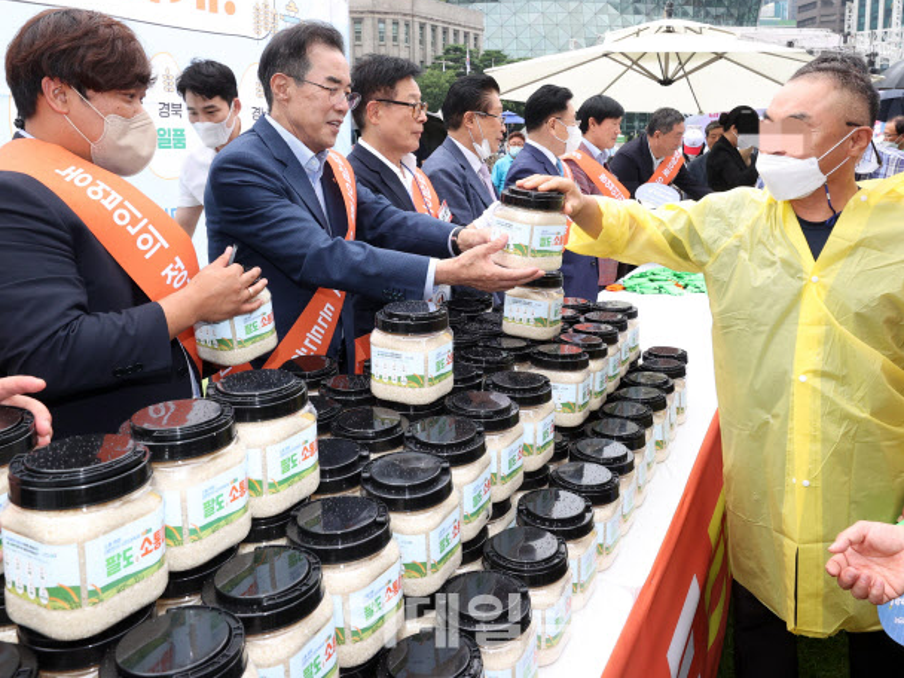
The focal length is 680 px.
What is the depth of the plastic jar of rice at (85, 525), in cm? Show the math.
Edge pixels: (83, 436), (83, 639)
Physical span ≈ 24.6 cm
Span in the image = 639 − 436 = 203 px
Depth = focal length × physical span / span in the image = 680 × 24.6 / 203 = 82.4 cm
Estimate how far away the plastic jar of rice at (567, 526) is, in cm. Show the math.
Edge pixels: (520, 497), (586, 602)
Physical span ≈ 26.2 cm
Span in the image = √((586 − 520)² + (602 − 497)²) = 124 px
Depth = focal length × physical span / span in the image = 680 × 26.2 / 124 = 143.7 cm
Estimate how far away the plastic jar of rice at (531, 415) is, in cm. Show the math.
Edge pixels: (499, 371), (541, 467)
Physical span ≈ 25.3 cm
Span in the image = √((541 − 499)² + (467 − 371)²) = 105 px
Depth = focal length × physical span / span in the image = 680 × 25.3 / 105 = 163.8 cm
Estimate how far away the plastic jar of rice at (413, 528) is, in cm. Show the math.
Edge pixels: (383, 455), (436, 591)
Physical span ≈ 25.4 cm
Span in the image = √((436 − 383)² + (591 − 455)²) = 146 px
Depth = focal length × physical span / span in the image = 680 × 25.4 / 146 = 118.3 cm
